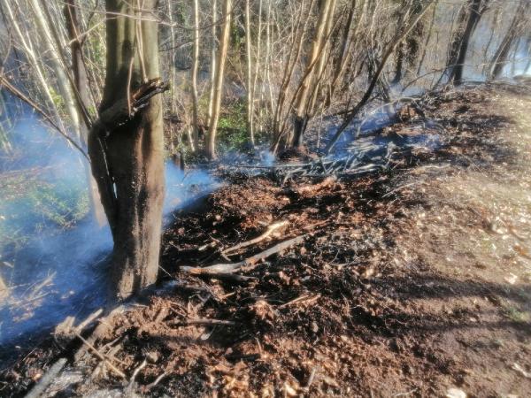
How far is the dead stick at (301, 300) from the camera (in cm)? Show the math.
Edges: (278, 306), (320, 296)
True span ~ 33.0 cm
Apparent span = sqrt((320 - 278)**2 + (306 - 296)**2) = 43 px
Focal length ~ 340 px
Distance = focal length * true span / apparent span = 340 * 33.0 / 43 = 260.9 cm
